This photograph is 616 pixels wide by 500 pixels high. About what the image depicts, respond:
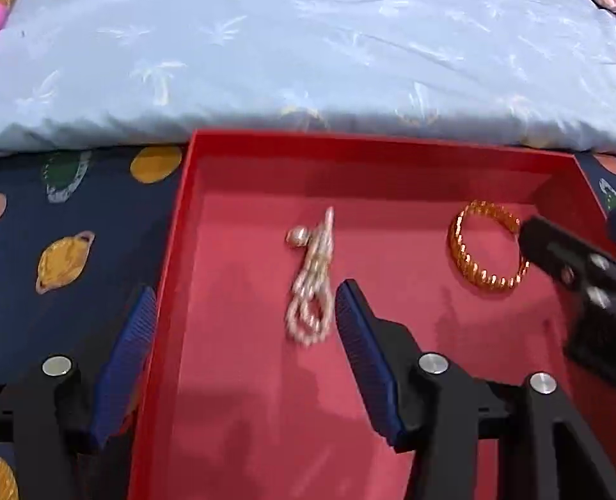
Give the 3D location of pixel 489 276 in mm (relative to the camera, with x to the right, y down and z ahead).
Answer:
(106, 19, 212)

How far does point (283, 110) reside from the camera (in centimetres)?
22.6

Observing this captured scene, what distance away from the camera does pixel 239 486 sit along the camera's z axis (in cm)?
14.6

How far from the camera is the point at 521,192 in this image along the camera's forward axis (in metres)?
0.236

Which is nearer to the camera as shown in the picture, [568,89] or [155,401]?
[155,401]

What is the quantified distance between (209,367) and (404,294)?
0.105 metres

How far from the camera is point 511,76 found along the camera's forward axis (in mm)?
284

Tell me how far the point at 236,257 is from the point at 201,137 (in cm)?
6.4

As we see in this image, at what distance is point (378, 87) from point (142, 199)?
6.72 inches

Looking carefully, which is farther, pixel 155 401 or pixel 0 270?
pixel 0 270

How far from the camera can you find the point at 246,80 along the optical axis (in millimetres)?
236

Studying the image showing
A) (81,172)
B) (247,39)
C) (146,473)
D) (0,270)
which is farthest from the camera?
(247,39)

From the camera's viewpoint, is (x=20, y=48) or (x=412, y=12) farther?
(x=412, y=12)

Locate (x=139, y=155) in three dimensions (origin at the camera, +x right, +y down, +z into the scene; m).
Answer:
(-0.113, -0.062, 0.240)

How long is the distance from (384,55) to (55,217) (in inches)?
10.31

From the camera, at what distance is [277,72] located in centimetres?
24.4

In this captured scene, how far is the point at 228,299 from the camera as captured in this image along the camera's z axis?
0.619 ft

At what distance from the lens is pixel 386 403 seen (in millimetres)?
78

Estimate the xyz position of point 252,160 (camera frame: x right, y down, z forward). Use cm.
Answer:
(-3.0, -4.8, 20.6)

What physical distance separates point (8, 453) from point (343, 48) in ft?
1.107

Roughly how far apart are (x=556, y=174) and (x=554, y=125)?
74mm

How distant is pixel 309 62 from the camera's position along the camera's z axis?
0.834 feet

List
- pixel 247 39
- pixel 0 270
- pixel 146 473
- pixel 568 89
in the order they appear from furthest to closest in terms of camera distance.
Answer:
pixel 568 89, pixel 247 39, pixel 0 270, pixel 146 473
